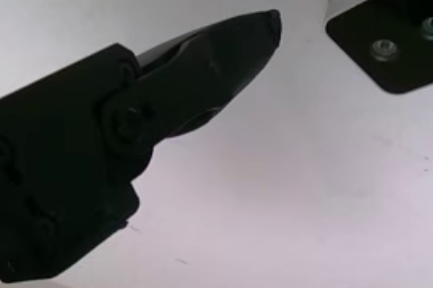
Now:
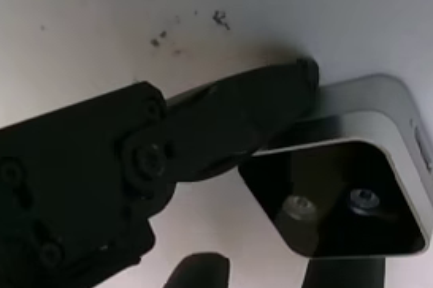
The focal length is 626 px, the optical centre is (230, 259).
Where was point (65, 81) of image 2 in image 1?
out of view
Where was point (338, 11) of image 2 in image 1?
out of view
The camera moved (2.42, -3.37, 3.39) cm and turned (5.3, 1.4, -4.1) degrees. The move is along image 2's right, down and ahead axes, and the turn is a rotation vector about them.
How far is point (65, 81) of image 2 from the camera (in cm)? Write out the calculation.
Same point in image 1: out of view, so can't triangulate
Estimated depth ≈ 19.2 cm
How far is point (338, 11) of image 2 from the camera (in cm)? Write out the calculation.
Same point in image 1: out of view, so can't triangulate
Estimated depth ≈ 14.0 cm
